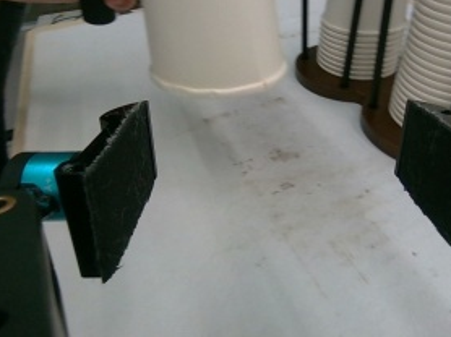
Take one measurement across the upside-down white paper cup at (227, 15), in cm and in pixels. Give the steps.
Real span ≈ 5.8 cm
Edges: (146, 26), (275, 9)
Span in the image = sqrt((275 - 146)^2 + (26 - 9)^2) = 130 px
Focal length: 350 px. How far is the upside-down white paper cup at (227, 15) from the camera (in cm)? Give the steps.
Depth = focal length * real span / span in the image = 350 * 5.8 / 130 = 15.6 cm
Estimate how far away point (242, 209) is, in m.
0.22
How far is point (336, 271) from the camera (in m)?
0.18
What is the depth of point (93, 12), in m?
0.24
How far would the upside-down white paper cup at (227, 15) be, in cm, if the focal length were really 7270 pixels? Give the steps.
Depth = focal length * real span / span in the image = 7270 * 5.8 / 130 = 324.4 cm
